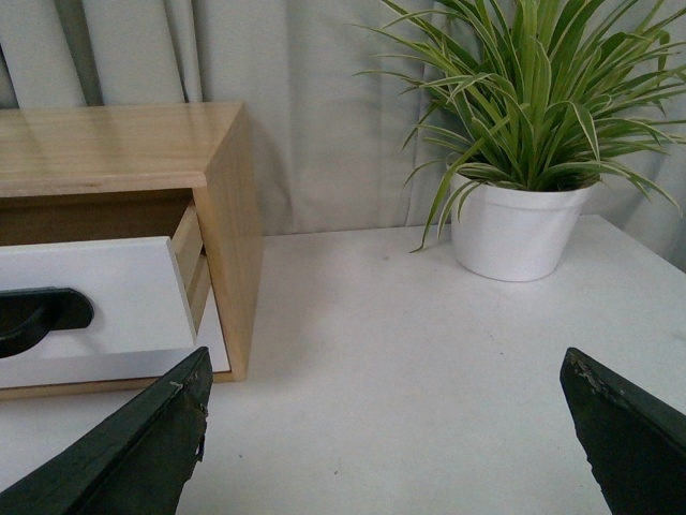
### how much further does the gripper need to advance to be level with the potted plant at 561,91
Approximately 0.392 metres

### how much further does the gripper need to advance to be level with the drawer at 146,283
Approximately 0.131 metres

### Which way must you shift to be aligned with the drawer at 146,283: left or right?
Left

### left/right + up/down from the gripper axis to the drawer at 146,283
0.122 metres to the left / 0.064 metres down

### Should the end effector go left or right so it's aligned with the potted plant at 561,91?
Right

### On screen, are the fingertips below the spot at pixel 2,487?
No

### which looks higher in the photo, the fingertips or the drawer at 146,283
The drawer at 146,283

